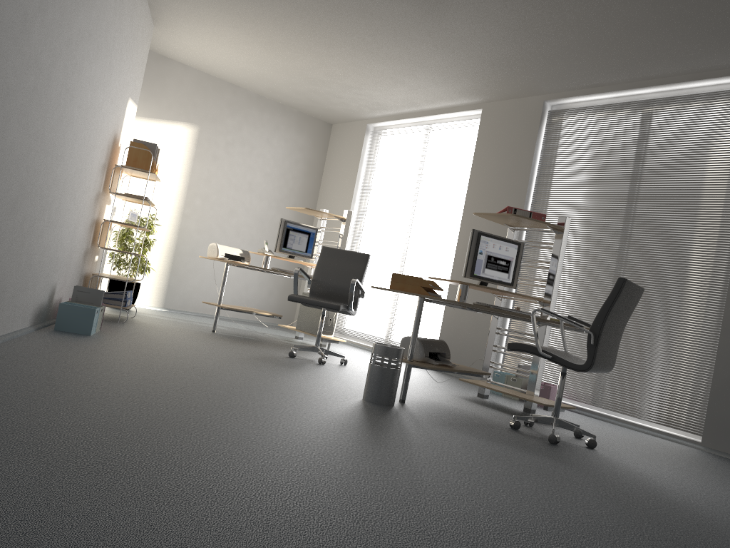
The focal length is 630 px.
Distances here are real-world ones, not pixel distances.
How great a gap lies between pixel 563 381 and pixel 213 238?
5334mm

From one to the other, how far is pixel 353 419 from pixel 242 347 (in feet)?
7.97

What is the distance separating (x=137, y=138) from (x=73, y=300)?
10.6 feet

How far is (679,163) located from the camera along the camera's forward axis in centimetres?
532

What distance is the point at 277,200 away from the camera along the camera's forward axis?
8687 millimetres

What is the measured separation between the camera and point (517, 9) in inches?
188

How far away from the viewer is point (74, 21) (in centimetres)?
383

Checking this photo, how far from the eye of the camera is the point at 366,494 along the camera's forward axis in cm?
212

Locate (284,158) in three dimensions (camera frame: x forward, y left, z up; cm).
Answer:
(868, 111, 159)

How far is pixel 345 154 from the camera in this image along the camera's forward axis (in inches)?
346

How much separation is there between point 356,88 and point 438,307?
269 centimetres

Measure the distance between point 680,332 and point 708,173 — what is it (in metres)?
1.30

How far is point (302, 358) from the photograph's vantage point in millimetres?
5618

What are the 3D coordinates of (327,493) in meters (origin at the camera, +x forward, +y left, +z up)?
(2.06, 0.12, -0.71)

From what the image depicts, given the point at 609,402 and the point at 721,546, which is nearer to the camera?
the point at 721,546

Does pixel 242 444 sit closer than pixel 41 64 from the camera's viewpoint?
Yes

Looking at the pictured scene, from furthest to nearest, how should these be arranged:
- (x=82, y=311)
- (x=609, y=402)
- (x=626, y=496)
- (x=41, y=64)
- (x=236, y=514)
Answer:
1. (x=609, y=402)
2. (x=82, y=311)
3. (x=41, y=64)
4. (x=626, y=496)
5. (x=236, y=514)

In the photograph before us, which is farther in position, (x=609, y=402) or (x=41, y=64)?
(x=609, y=402)

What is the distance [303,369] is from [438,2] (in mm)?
3033

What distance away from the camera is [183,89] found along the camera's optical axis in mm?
7693

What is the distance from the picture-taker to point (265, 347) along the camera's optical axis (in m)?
5.89

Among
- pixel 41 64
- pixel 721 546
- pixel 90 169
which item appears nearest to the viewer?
pixel 721 546

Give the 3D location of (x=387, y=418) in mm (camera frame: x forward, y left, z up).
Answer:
(3560, -126, -813)
